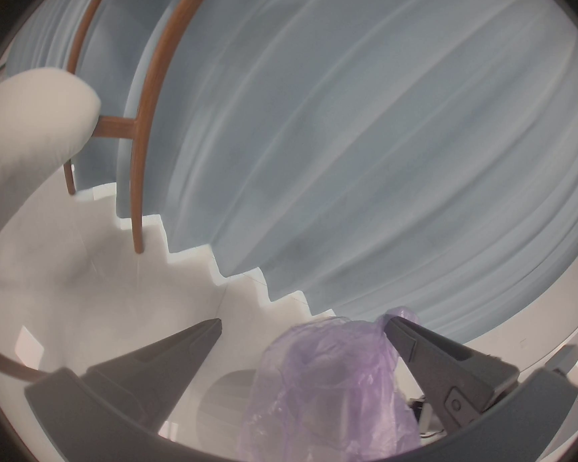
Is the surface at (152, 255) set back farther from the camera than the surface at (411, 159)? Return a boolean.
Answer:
True
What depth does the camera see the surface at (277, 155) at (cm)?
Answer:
~34.7 centimetres
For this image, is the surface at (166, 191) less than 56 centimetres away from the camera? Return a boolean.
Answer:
True
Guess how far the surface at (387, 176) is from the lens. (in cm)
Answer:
~34.1 centimetres
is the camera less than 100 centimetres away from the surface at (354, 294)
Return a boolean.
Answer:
True
